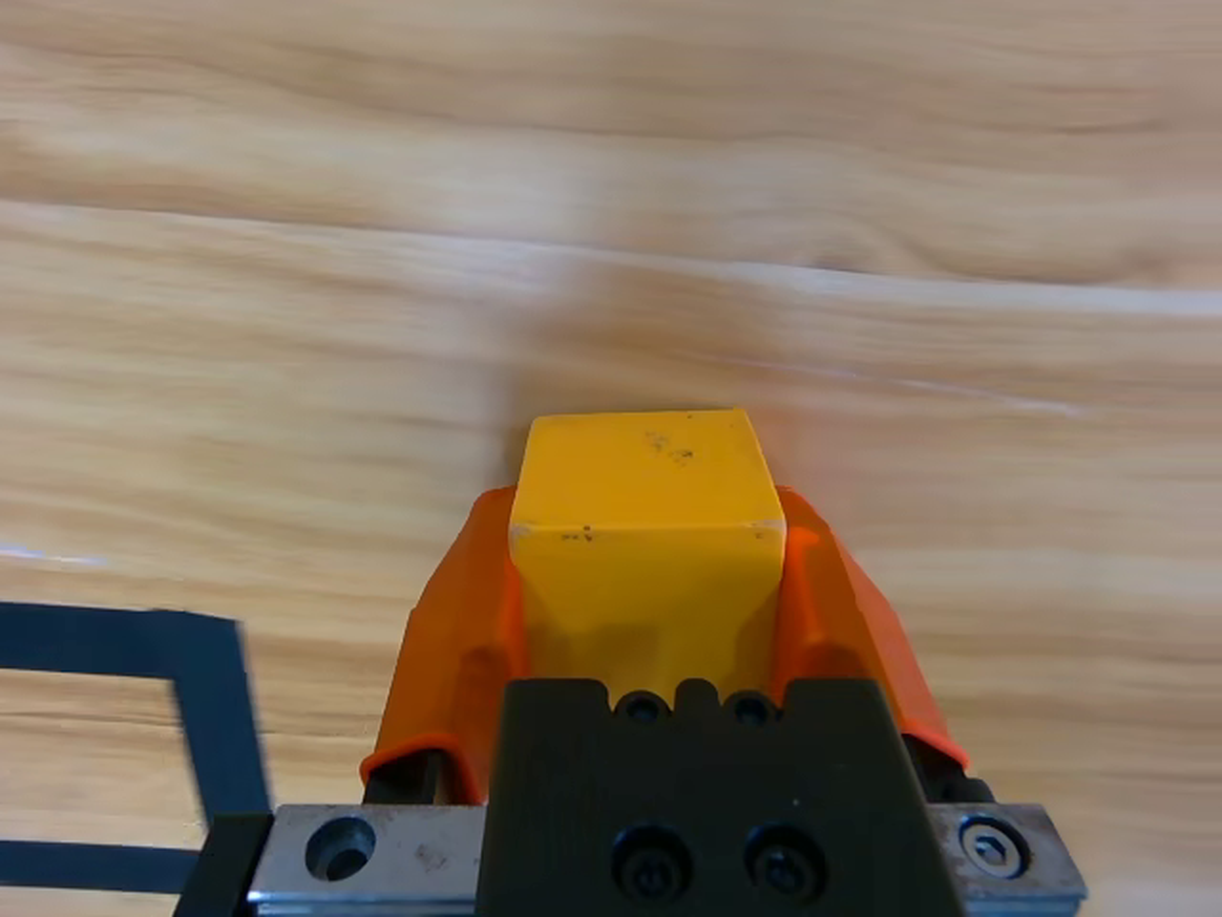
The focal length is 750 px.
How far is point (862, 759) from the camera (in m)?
0.074
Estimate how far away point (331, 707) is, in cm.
17.9
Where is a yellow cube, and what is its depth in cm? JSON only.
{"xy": [646, 524], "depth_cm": 11.1}
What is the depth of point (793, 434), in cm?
14.3
